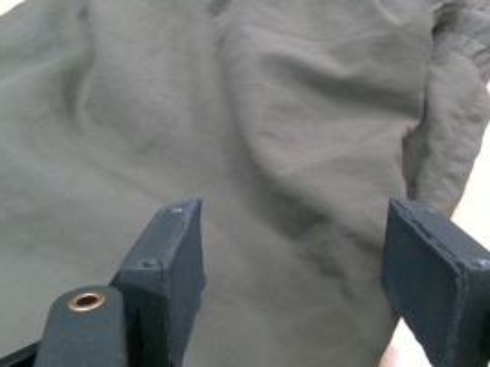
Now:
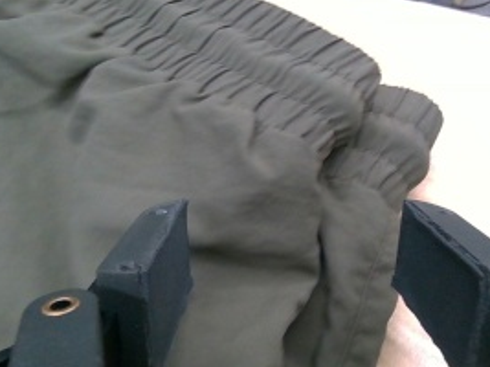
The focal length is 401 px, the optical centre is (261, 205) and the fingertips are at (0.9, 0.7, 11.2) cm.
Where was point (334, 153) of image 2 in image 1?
[437, 28]
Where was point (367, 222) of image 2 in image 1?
[464, 79]
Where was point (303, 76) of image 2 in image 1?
out of view
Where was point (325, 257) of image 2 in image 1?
[428, 103]
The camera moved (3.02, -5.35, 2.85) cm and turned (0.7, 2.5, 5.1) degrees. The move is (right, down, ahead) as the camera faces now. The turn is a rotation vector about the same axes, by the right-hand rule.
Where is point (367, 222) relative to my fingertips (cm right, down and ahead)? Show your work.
Same point in image 1: (464, 79)
Lens distortion: small
Corrected for the turn = (464, 79) rotated by (-0.7, -2.5, -5.1) degrees = (430, 70)
Disparity in y = 70 - 222 = -152 px
Pixels from centre = 70 - 205 = -135 px
Depth = (focal length · move down - pixels from centre · move ahead) / disparity = (401 · (-5.35) - (-135) · 2.85) / (-152) = (-2145.35 - (-384.75)) / (-152) = -1760.6 / (-152) = 11.6 cm
Right of the camera = (x - centre x) · depth / focal length = (367 - 261) · 11.6 / 401 = 3.1 cm
Down from the camera = (y - centre y) · depth / focal length = (222 - 205) · 11.6 / 401 = 0.5 cm
Offset = (right, down, depth) - fingertips = (3.1, 0.5, 11.6) - (0.9, 0.7, 11.2) = (2.2, -0.2, 0.4) cm
If I closed now, would that point be between the fingertips? maybe
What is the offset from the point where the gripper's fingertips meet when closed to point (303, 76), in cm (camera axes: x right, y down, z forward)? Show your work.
Same point in image 1: out of view, so can't triangulate
Depth by eye ≈ 15.3 cm
Right of the camera = (x - centre x) · depth / focal length = (303 - 261) · 15.3 / 401 = 1.6 cm
Down from the camera = (y - centre y) · depth / focal length = (76 - 205) · 15.3 / 401 = -4.9 cm
Offset = (right, down, depth) - fingertips = (1.6, -4.9, 15.3) - (0.9, 0.7, 11.2) = (0.7, -5.6, 4.1) cm
If I closed now, would that point be between the fingertips? no
